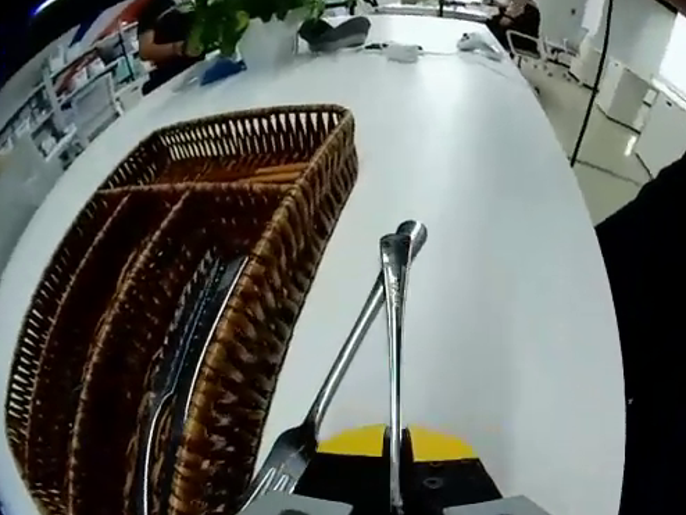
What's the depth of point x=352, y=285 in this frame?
165 millimetres
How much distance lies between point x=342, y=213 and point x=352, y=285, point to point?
59 millimetres
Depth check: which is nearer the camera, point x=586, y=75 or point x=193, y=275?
point x=193, y=275
